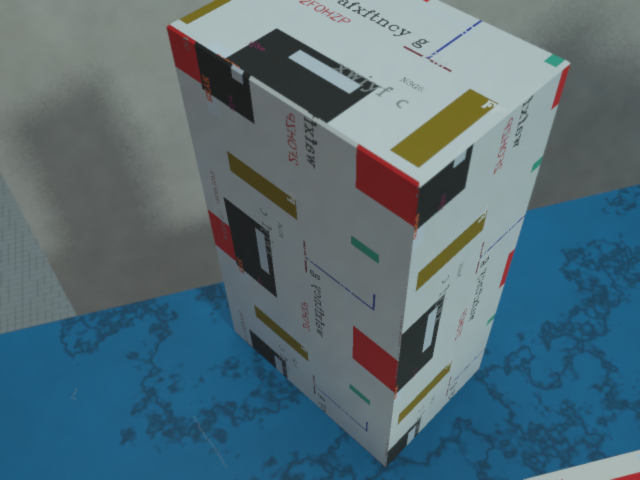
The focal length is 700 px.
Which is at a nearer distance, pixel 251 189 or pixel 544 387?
pixel 251 189

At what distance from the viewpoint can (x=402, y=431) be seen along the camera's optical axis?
26.9 cm

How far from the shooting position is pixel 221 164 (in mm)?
227

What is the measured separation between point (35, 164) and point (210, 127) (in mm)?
422

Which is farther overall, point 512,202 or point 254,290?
point 254,290

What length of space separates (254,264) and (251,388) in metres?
0.07

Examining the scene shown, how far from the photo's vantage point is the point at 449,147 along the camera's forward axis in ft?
0.54

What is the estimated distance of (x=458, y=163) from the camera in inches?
6.50

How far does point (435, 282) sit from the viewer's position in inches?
7.89

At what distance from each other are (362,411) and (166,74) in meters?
0.38

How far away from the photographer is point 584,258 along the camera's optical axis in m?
0.35

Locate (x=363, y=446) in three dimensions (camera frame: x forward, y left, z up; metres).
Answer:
(0.287, -0.018, -0.085)

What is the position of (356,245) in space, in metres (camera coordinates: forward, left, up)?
(0.193, -0.010, -0.002)

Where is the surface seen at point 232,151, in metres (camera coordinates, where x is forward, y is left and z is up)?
(0.215, 0.027, 0.027)

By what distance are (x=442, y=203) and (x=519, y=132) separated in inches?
1.27

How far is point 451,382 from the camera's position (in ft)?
0.93

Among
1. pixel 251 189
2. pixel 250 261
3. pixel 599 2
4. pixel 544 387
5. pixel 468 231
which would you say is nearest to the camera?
pixel 468 231

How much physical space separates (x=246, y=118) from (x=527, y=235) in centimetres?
20.8

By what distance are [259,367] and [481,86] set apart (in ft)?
0.59

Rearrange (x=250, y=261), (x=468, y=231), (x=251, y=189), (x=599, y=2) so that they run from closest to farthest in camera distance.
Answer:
(x=468, y=231)
(x=251, y=189)
(x=250, y=261)
(x=599, y=2)

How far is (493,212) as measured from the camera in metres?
0.20

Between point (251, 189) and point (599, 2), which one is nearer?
point (251, 189)

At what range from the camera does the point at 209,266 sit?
0.74m
